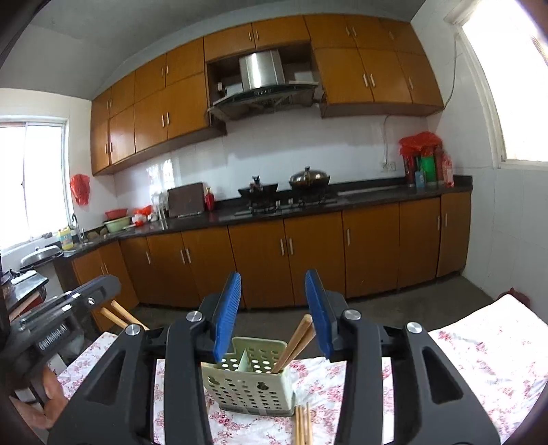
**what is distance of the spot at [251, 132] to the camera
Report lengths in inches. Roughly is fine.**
about 72 in

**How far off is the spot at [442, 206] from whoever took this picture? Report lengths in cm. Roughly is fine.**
about 119 cm

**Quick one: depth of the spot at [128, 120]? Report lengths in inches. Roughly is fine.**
about 61 in

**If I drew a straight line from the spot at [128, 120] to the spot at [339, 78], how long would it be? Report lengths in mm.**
about 1969 mm

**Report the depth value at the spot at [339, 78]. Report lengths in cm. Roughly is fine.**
about 130 cm

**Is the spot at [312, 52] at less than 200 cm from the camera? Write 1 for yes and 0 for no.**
1

